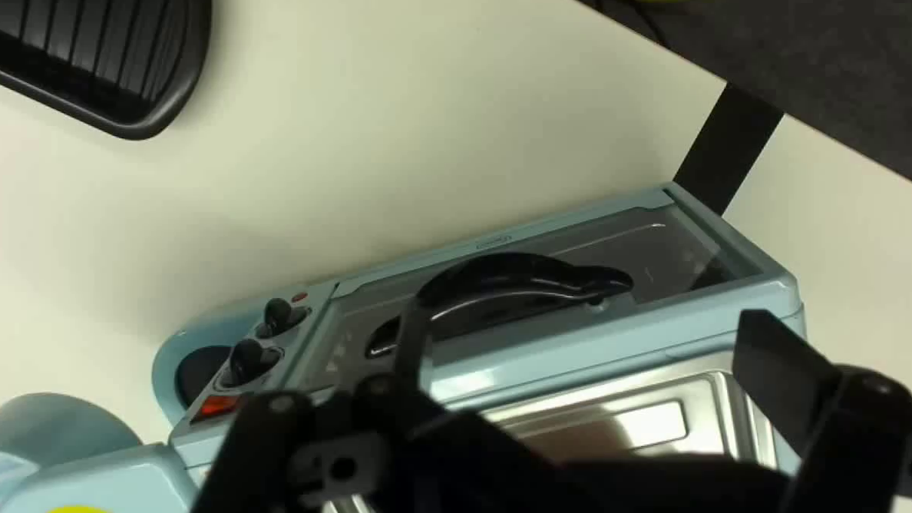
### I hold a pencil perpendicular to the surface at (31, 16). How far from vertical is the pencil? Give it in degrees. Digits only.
1

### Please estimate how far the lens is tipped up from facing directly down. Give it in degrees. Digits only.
23

